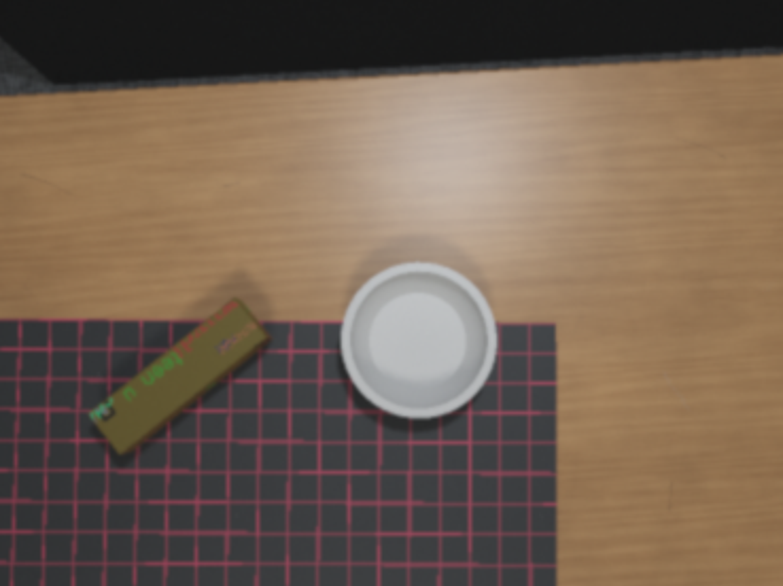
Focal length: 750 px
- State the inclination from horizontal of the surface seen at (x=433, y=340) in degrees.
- ~0 degrees
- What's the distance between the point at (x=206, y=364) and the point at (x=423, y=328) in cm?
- ~11 cm
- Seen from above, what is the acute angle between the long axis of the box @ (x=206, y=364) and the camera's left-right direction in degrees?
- ~39 degrees
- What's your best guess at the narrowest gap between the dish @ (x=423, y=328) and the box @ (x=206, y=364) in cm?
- ~4 cm
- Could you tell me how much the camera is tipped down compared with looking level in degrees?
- ~84 degrees
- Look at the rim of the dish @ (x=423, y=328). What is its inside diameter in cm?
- ~7 cm
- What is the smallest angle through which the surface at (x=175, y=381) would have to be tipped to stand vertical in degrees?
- ~90 degrees
